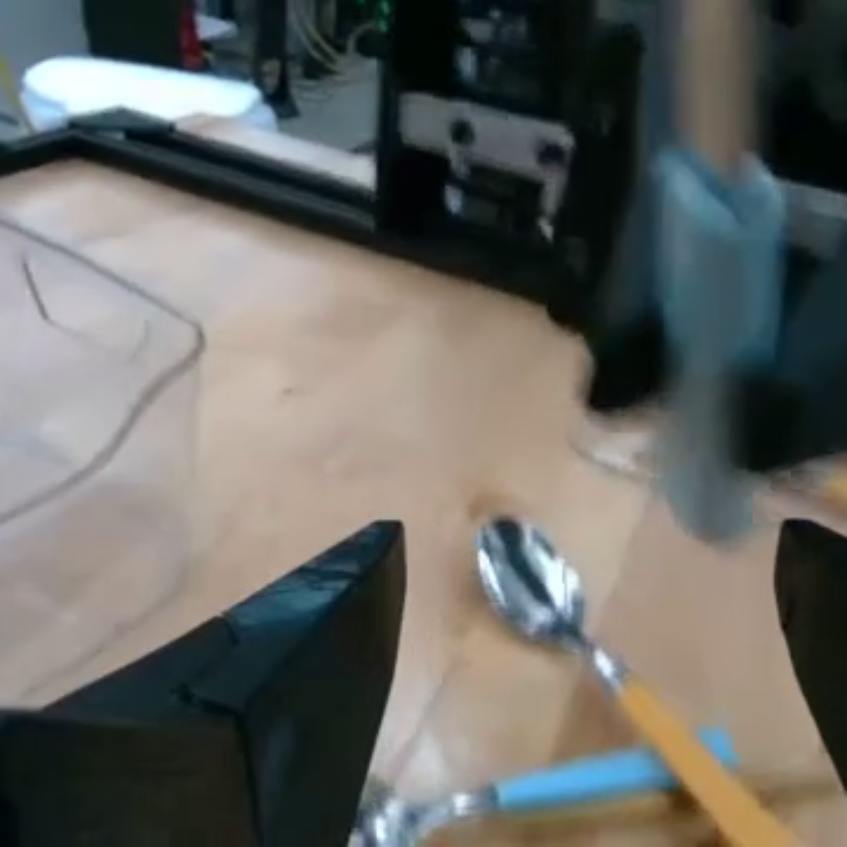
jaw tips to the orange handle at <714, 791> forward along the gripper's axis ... 10.0 centimeters
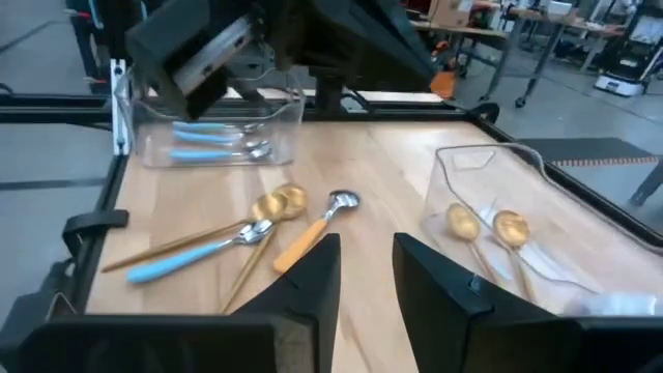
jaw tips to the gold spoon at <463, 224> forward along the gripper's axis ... 30.7 centimeters
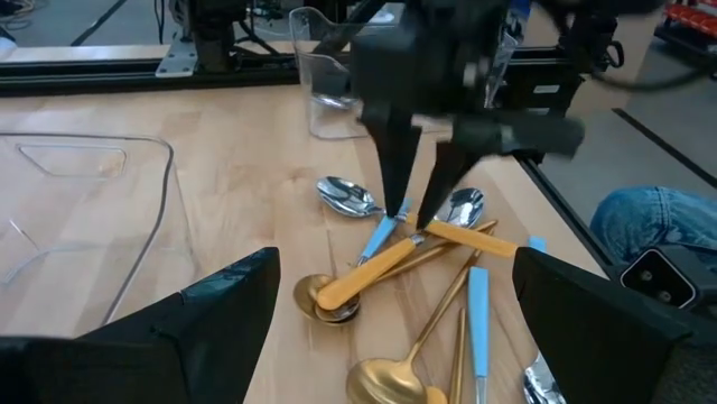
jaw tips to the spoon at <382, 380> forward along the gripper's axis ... 7.5 centimeters
